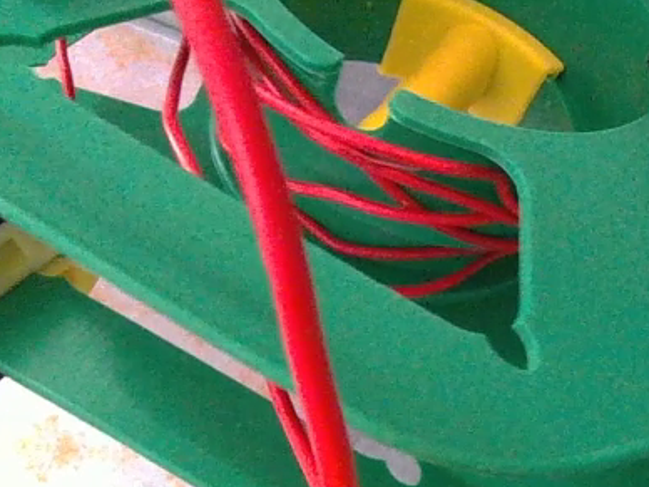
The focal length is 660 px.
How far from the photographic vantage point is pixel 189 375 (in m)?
0.15

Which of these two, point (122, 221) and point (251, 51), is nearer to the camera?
point (122, 221)

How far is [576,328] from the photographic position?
4.07 inches

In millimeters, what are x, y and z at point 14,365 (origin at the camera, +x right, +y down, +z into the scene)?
(-66, 26, 145)

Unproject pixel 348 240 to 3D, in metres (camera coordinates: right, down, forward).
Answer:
(0.006, -0.001, 0.165)

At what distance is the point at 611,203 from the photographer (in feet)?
0.41

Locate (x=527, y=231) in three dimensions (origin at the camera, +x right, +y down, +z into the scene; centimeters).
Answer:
(3.7, -0.2, 11.6)

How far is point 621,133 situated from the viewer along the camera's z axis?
0.459ft

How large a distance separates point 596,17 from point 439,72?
5.2 centimetres

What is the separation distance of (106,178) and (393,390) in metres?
0.06

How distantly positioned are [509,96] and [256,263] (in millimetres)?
153

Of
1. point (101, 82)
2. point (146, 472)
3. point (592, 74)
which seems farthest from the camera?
point (101, 82)

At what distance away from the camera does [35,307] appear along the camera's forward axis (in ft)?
0.51

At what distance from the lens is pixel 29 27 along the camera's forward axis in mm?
126

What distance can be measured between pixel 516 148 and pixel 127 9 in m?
0.08

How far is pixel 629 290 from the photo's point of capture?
0.11 meters

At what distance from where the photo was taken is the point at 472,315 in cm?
17.3

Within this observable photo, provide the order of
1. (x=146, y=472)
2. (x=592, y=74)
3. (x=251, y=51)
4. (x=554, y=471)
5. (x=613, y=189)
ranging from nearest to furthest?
(x=554, y=471) → (x=613, y=189) → (x=251, y=51) → (x=592, y=74) → (x=146, y=472)

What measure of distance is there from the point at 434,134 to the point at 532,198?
24 millimetres

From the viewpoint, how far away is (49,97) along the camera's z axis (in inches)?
4.59

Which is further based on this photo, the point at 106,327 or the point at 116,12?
the point at 106,327

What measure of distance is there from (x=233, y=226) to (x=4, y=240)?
71 mm
